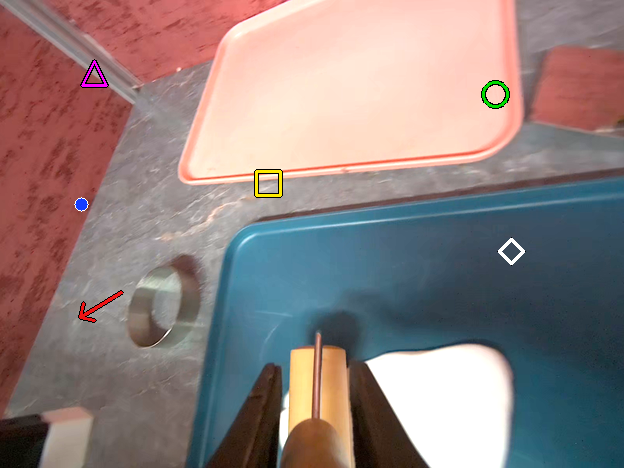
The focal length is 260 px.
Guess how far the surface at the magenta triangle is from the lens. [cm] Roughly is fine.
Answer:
Looks like 53 centimetres.
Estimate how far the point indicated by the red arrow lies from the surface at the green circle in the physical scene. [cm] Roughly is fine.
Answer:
Somewhere around 56 centimetres.
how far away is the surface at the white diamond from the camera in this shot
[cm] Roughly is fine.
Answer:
About 18 centimetres.
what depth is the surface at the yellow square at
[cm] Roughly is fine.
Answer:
Roughly 30 centimetres.
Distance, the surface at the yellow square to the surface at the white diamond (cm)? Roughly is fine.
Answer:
Just about 23 centimetres.
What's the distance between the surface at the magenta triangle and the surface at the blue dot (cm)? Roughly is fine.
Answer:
My estimate is 25 centimetres.
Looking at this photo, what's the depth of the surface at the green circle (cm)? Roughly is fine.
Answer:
The camera is 22 centimetres from the surface at the green circle.
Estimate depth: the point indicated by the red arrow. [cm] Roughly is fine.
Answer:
Estimated at 38 centimetres.
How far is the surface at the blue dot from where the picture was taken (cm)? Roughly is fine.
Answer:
The camera is 52 centimetres from the surface at the blue dot.
